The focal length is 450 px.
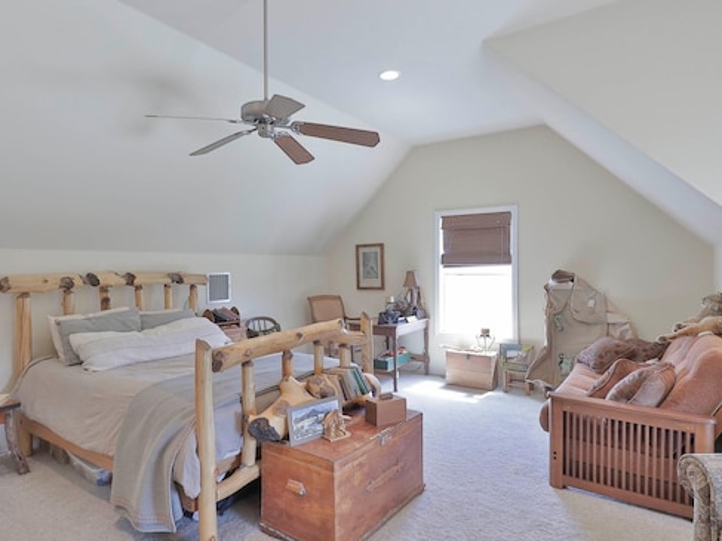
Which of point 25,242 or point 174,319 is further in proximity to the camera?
point 174,319

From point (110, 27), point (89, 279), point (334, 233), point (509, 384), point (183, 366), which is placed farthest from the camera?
point (334, 233)

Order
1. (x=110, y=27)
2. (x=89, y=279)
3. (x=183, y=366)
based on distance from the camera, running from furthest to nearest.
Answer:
(x=89, y=279), (x=183, y=366), (x=110, y=27)

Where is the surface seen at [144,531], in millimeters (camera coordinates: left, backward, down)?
(1014, -2031, 1218)

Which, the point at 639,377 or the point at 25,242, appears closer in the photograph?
the point at 639,377

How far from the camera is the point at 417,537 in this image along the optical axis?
2.28 meters

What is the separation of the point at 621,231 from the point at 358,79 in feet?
9.83

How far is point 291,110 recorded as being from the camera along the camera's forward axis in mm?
2228

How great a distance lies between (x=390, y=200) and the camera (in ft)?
19.2

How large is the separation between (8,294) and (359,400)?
277cm

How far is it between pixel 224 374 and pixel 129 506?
876 millimetres

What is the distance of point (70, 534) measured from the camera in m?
2.21

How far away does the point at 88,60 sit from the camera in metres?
2.47

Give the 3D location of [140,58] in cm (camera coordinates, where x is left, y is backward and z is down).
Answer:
(134, -263, -129)

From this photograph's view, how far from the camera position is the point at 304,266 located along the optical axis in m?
6.10

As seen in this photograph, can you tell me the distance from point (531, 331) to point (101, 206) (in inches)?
172

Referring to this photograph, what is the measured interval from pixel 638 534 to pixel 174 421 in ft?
7.89

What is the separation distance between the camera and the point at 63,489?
2.64 meters

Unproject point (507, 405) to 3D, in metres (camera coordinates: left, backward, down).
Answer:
(-1.40, -4.45, 1.30)

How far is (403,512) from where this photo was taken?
2.50 meters

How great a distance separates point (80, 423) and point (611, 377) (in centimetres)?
330

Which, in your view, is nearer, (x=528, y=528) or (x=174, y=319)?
(x=528, y=528)

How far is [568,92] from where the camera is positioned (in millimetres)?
2758
